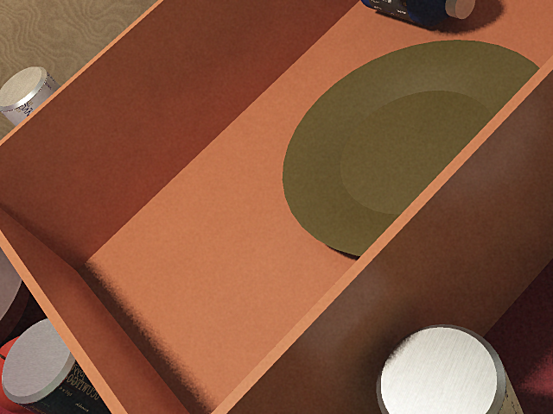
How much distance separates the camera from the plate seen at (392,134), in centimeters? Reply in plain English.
Somewhere near 65.7 centimetres.
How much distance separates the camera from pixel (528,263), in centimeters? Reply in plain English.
Somewhere near 49.8 centimetres.
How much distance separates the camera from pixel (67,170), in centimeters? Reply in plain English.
Somewhere near 68.2 centimetres.
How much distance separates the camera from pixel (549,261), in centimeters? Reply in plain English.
Somewhere near 51.8 centimetres.
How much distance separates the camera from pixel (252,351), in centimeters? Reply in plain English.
Somewhere near 58.1 centimetres.
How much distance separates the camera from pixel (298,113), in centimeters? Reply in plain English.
Somewhere near 74.1 centimetres.
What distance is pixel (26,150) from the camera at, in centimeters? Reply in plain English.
Around 64.7 centimetres.
